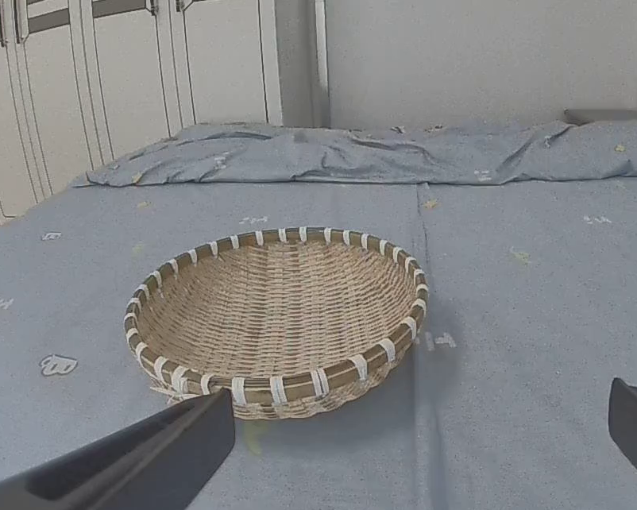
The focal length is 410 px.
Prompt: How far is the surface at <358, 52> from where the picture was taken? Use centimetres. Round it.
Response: approx. 172 centimetres

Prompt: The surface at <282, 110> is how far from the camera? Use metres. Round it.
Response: approx. 1.41 metres

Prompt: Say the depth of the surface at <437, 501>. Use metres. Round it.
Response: approx. 0.26 metres

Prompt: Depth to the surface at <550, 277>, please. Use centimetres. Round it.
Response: approx. 47 centimetres

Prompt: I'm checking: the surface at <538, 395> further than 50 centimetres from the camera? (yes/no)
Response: no

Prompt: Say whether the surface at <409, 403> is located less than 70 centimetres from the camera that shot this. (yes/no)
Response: yes

